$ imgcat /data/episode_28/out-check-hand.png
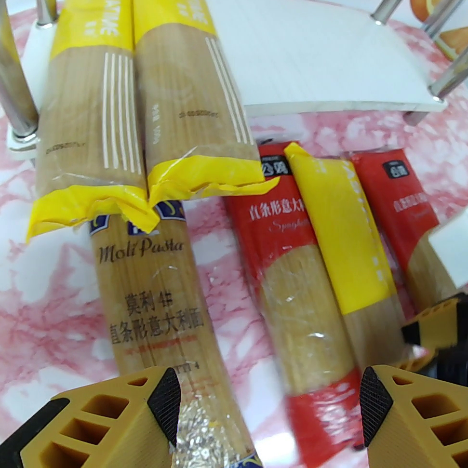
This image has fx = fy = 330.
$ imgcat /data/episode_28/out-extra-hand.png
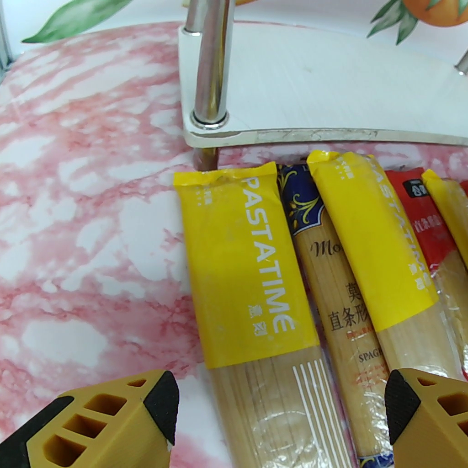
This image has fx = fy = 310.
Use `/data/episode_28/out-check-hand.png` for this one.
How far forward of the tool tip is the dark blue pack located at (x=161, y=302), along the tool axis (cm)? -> 10.6
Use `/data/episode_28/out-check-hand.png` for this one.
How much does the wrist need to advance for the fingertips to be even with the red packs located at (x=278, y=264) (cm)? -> 14.5
